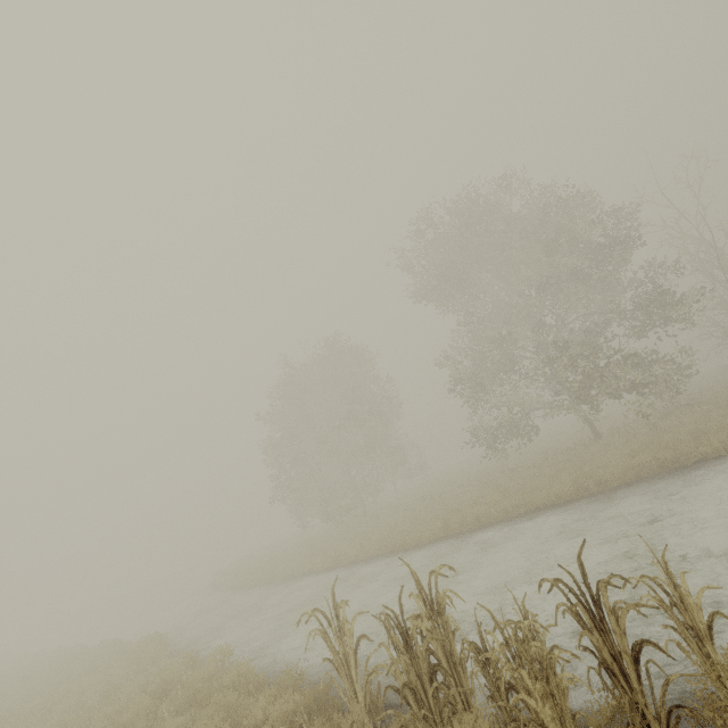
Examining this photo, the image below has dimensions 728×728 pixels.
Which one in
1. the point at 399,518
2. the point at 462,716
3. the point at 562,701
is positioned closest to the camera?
the point at 562,701

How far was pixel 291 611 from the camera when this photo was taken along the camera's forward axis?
13.4m

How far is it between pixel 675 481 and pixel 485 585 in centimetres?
658

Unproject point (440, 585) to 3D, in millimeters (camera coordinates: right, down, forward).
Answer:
(2154, 6206, 10211)

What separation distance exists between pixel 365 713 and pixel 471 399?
628 inches

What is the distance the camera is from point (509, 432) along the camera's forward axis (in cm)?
2073

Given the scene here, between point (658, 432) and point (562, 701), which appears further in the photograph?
point (658, 432)

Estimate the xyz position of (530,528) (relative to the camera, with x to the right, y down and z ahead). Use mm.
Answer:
(5390, 5316, 11773)

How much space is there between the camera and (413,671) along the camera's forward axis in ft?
14.1

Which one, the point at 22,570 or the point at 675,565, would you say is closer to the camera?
the point at 675,565

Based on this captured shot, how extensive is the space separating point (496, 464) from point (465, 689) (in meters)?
28.5

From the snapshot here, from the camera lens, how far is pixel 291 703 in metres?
5.92

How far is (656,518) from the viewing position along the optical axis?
883 centimetres

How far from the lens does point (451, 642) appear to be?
4391 mm

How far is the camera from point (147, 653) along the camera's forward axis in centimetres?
1248

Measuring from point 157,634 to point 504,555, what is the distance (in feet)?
47.3

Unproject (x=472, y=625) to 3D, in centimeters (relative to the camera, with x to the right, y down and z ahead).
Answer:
(218, 524, 731)

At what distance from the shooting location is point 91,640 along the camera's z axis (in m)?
27.6

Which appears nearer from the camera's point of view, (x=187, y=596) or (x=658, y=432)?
(x=658, y=432)

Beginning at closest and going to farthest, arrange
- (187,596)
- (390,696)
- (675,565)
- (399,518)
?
(390,696) → (675,565) → (399,518) → (187,596)

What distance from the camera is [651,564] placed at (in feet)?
22.8

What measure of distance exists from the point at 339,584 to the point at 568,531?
8931 millimetres
